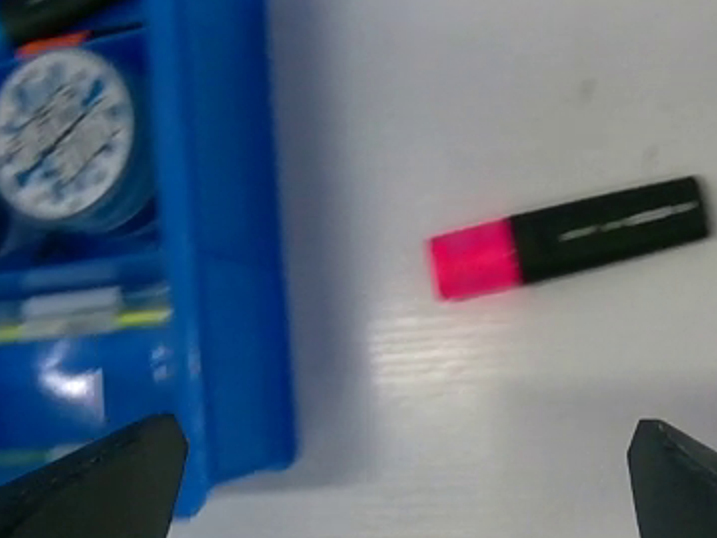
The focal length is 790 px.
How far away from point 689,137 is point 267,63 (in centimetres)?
17.8

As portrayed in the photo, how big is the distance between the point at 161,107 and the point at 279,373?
11.5 centimetres

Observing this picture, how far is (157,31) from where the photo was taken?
273 mm

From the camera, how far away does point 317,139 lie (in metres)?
0.34

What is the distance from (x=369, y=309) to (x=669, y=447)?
0.697ft

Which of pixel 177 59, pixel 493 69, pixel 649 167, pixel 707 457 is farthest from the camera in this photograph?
pixel 493 69

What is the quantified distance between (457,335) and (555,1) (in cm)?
13.8

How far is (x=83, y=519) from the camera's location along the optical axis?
4.35 inches

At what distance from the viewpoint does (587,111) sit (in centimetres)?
30.5

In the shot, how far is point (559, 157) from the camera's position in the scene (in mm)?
307

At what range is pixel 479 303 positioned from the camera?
31.2 cm

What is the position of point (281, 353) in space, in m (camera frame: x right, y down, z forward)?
(-0.031, 0.035, 0.328)

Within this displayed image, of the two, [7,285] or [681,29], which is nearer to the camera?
[681,29]

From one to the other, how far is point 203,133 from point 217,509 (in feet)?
0.53

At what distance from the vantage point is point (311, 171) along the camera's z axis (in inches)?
13.45

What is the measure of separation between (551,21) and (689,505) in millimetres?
246

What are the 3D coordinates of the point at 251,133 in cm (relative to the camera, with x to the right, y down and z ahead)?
(-4.2, -5.4, 32.6)

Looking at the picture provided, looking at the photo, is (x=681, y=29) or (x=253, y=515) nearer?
(x=681, y=29)

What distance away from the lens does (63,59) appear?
0.29 meters

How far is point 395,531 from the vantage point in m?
0.31

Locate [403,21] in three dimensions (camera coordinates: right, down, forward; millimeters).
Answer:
(19, -103, 335)

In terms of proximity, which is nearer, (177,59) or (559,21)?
(177,59)

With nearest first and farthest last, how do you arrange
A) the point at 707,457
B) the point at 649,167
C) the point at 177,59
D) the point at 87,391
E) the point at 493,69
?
the point at 707,457
the point at 177,59
the point at 649,167
the point at 493,69
the point at 87,391
